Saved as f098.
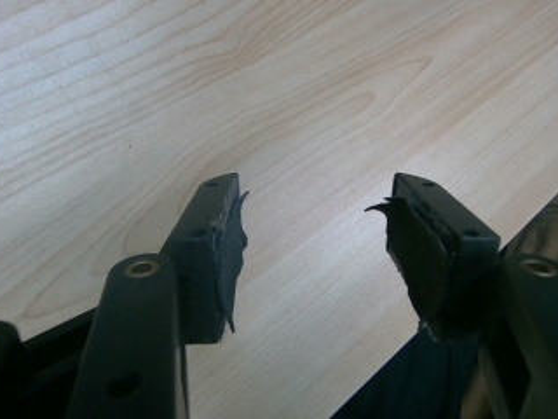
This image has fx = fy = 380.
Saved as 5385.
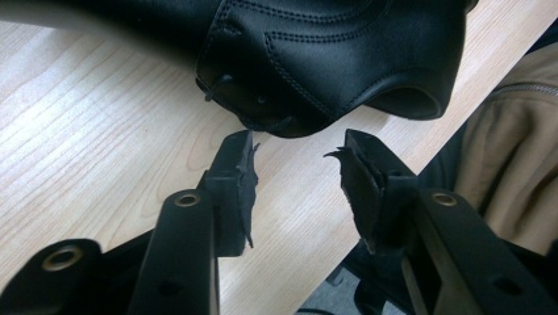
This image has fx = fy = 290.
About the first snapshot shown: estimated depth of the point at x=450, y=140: 23 centimetres
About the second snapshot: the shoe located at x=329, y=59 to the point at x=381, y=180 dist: 6 centimetres
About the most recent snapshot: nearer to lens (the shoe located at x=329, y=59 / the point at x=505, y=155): the shoe located at x=329, y=59
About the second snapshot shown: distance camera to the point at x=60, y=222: 19 centimetres
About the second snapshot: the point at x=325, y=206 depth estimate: 22 centimetres
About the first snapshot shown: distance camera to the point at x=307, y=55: 20 centimetres
